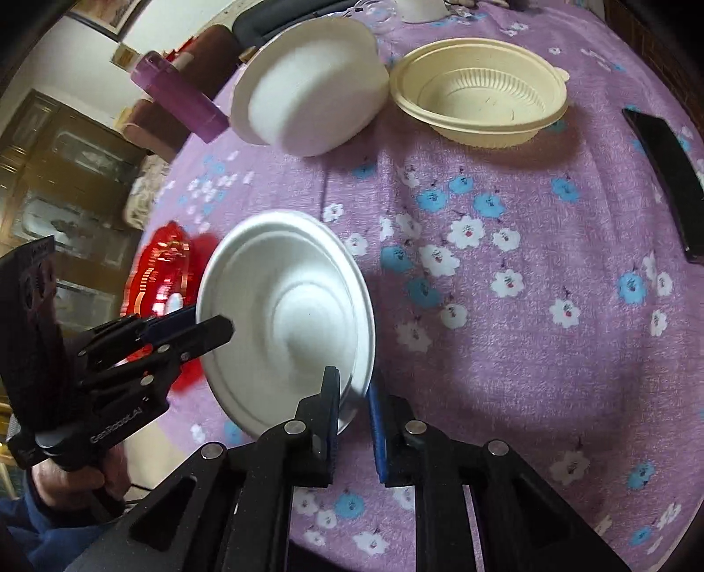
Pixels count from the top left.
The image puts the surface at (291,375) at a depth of 16.7cm.
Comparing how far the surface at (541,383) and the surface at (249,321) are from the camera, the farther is the surface at (249,321).
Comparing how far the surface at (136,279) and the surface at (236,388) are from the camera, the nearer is the surface at (236,388).
